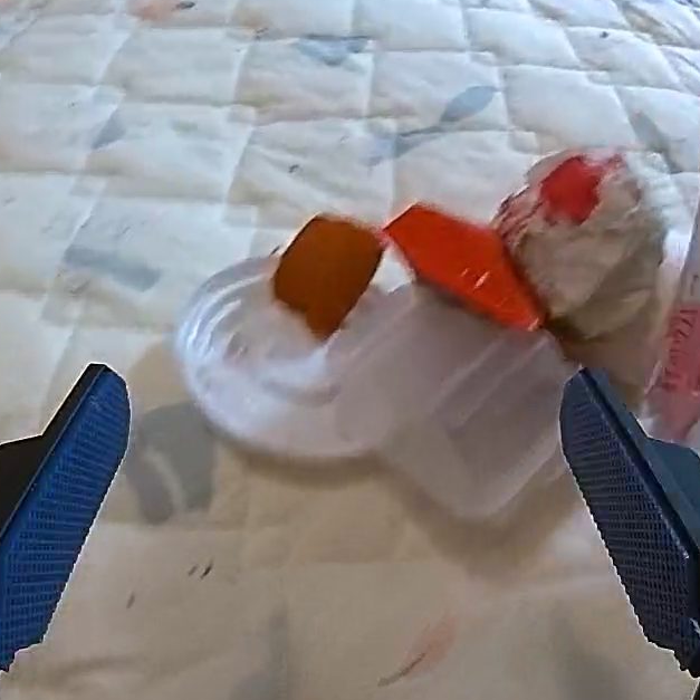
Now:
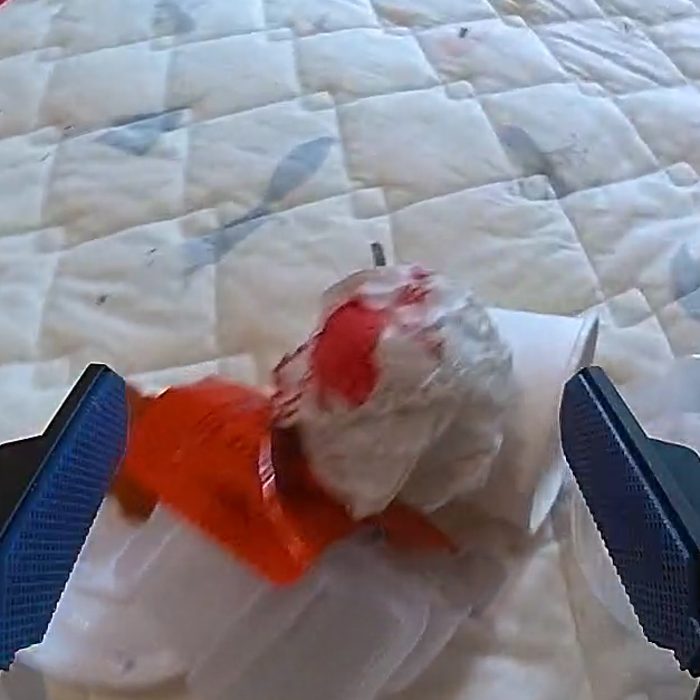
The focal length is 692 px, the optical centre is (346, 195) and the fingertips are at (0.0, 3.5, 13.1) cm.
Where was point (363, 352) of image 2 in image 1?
[587, 187]
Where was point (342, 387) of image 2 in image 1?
[568, 209]
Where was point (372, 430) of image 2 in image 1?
[583, 244]
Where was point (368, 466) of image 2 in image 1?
[574, 272]
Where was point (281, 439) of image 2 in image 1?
[506, 251]
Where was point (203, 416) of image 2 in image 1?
[424, 237]
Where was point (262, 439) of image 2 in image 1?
[484, 254]
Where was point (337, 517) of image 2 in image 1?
[537, 317]
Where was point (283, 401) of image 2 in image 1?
[514, 220]
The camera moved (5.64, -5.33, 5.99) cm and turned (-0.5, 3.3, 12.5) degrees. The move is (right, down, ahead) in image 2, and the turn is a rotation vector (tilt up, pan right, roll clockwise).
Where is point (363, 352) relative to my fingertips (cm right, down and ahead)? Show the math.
In image 1: (587, 187)
Lens distortion: small
Without the rotation = (587, 187) rotated by (0.5, -3.3, -12.5) degrees = (536, 134)
Shift in y = 134 − 352 = -218 px
Pixels from centre = 134 − 195 = -61 px
Depth = (focal length × move down − pixels from centre × move ahead) ÷ shift = (692 × (-5.33) − (-61) × 5.99) ÷ (-218) = (-3688.36 − (-365.39)) ÷ (-218) = -3322.97 ÷ (-218) = 15.2 cm
Right of the camera = (x − centre x) × depth ÷ focal length = (363 − 346) × 15.2 ÷ 692 = 0.4 cm
Down from the camera = (y − centre y) × depth ÷ focal length = (352 − 195) × 15.2 ÷ 692 = 3.4 cm
Offset = (right, down, depth) − fingertips = (0.4, 3.4, 15.2) − (0.0, 3.5, 13.1) = (0.4, -0.1, 2.1) cm
Between the fingers? no
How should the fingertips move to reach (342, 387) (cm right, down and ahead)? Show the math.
In image 1: (568, 209)
Lens distortion: small
Without the rotation = (568, 209) rotated by (0.5, -3.3, -12.5) degrees = (522, 160)
Shift in y = 160 − 387 = -227 px
Pixels from centre = 160 − 195 = -35 px
Depth = (focal length × move down − pixels from centre × move ahead) ÷ shift = (692 × (-5.33) − (-35) × 5.99) ÷ (-227) = (-3688.36 − (-209.65)) ÷ (-227) = -3478.71 ÷ (-227) = 15.3 cm
Right of the camera ≈ -0.1 cm
Down from the camera ≈ 4.4 cm
Offset = (right, down, depth) − fingertips = (-0.1, 4.4, 15.3) − (0.0, 3.5, 13.1) = (-0.1, 0.9, 2.2) cm
Between the fingers? no
